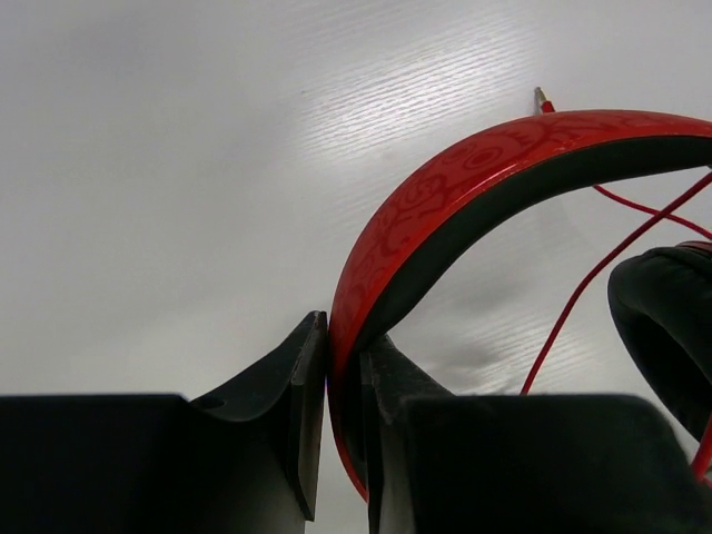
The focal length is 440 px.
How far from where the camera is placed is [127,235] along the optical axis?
270 mm

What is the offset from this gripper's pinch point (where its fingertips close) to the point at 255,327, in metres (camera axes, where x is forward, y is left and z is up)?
(0.129, 0.060, -0.018)

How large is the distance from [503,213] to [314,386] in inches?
2.39

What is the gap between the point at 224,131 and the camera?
27.1 cm

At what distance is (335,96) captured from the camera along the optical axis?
27.5 centimetres

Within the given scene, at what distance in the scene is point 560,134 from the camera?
100 millimetres

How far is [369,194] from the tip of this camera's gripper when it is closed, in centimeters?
14.7

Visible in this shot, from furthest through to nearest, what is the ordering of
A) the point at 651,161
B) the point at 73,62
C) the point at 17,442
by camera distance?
1. the point at 73,62
2. the point at 651,161
3. the point at 17,442

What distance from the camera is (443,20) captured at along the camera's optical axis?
0.912 ft

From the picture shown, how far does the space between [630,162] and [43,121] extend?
310mm

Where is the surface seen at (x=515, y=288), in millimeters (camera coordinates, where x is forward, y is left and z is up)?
(290, -104, -10)

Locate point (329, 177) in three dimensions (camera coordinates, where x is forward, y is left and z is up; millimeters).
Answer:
(277, 19, 61)

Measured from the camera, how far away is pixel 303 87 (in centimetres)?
27.3

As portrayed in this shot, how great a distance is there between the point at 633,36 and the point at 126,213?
1.149ft

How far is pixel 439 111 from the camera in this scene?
28.1 centimetres

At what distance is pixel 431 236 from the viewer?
101mm

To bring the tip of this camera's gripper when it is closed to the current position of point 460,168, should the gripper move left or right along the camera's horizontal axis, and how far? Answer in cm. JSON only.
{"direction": "right", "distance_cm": 3.1}

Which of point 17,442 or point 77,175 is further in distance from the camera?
point 77,175

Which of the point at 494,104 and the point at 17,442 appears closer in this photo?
the point at 17,442

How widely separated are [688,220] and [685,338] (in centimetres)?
21.2

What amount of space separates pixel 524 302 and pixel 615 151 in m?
0.21

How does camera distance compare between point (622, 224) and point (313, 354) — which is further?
point (622, 224)

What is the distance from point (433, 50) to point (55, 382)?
1.047 feet

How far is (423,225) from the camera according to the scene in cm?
10.1

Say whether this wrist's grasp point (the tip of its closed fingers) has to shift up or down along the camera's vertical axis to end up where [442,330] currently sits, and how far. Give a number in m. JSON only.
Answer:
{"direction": "down", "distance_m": 0.022}

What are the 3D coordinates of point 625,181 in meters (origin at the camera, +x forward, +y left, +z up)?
(0.293, -0.181, 0.062)

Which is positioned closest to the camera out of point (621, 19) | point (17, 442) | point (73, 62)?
point (17, 442)
